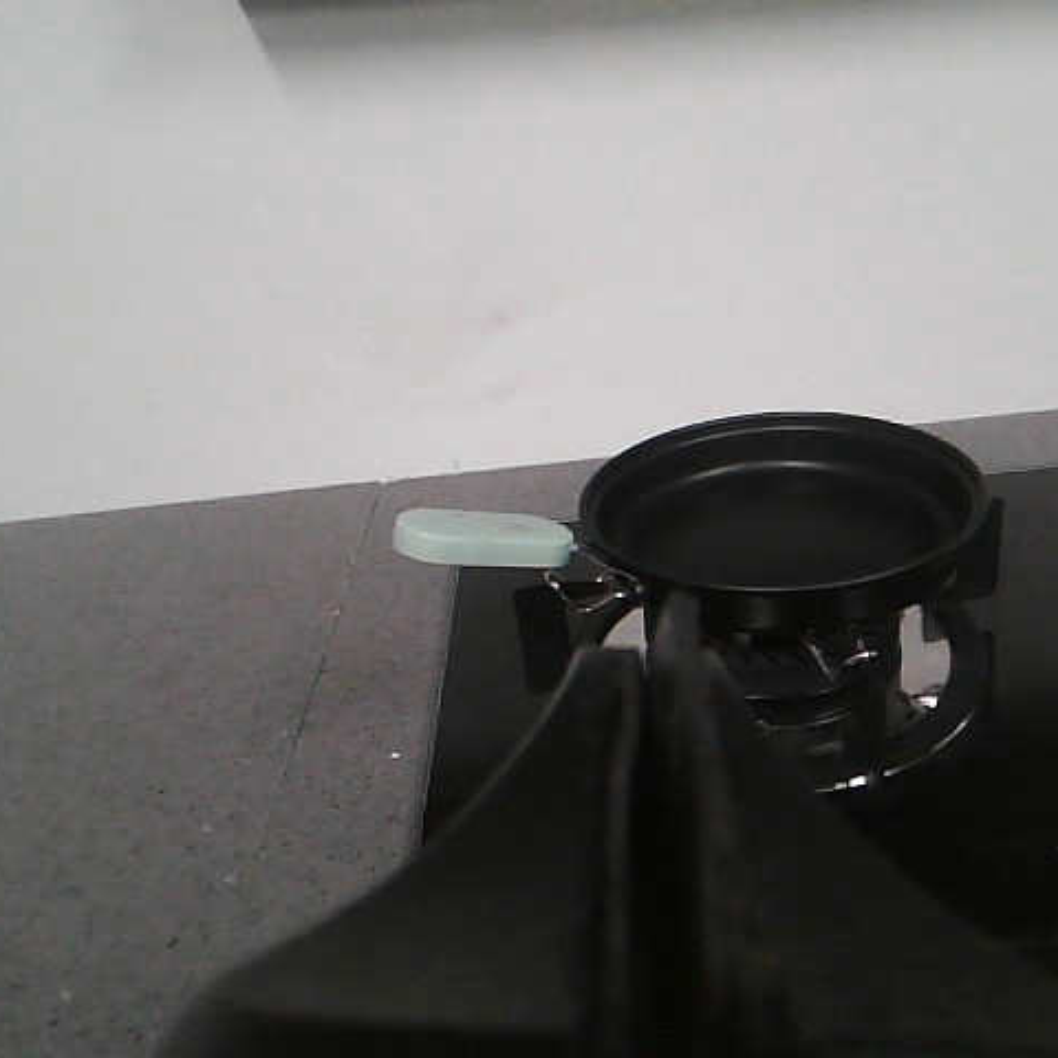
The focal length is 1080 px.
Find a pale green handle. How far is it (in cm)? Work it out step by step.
Position in the image: (448, 538)
Endpoints: (393, 535), (571, 541)
Size in pixels = √((571 − 393)² + (541 − 535)²) = 178 px
Physical size ≈ 5.1 cm
Depth = focal length × physical size ÷ size in pixels = 1080 × 5.1 ÷ 178 = 30.9 cm
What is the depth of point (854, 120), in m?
0.65
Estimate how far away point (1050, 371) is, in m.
0.73
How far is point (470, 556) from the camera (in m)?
0.29
